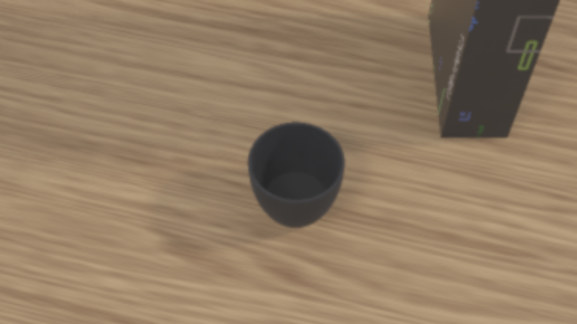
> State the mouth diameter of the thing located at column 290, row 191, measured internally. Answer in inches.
1.8 inches.
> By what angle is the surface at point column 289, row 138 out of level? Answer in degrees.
85°.
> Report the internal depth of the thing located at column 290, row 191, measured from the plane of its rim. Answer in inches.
1.4 inches.
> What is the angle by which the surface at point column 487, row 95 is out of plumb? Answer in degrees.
0°.
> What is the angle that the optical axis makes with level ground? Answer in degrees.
56°.
